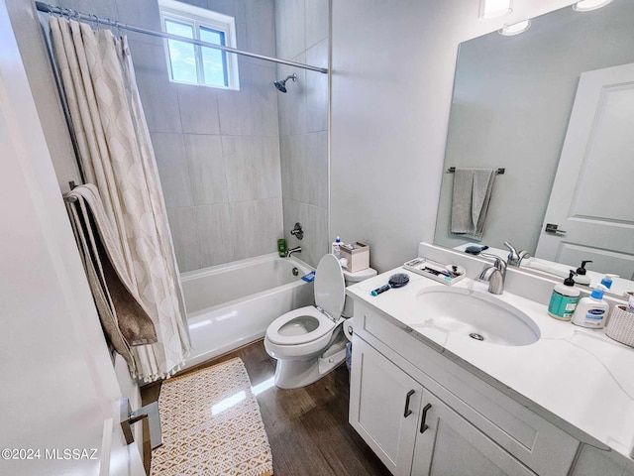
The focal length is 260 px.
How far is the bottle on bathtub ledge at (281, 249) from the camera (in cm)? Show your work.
Endpoints: (281, 238), (282, 257)
Physical size ≈ 21.0 cm
Size in pixels = sqrt((282 - 281)^2 + (257 - 238)^2) = 19 px
Distance from the camera = focal length * physical size / size in pixels = 260 * 21.0 / 19 = 287.4 cm
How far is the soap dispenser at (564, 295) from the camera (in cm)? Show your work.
Endpoints: (573, 270), (556, 319)
Physical size ≈ 17.9 cm
Size in pixels = sqrt((573 - 556)^2 + (319 - 270)^2) = 52 px
Distance from the camera = focal length * physical size / size in pixels = 260 * 17.9 / 52 = 89.5 cm
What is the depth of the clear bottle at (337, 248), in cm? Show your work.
Endpoints: (338, 235), (335, 256)
Physical size ≈ 14.7 cm
Size in pixels = sqrt((338 - 335)^2 + (256 - 235)^2) = 21 px
Distance from the camera = focal length * physical size / size in pixels = 260 * 14.7 / 21 = 182.0 cm
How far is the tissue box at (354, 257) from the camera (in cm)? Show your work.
Endpoints: (354, 242), (354, 272)
Physical size ≈ 20.4 cm
Size in pixels = 272 - 242 = 30 px
Distance from the camera = focal length * physical size / size in pixels = 260 * 20.4 / 30 = 176.8 cm
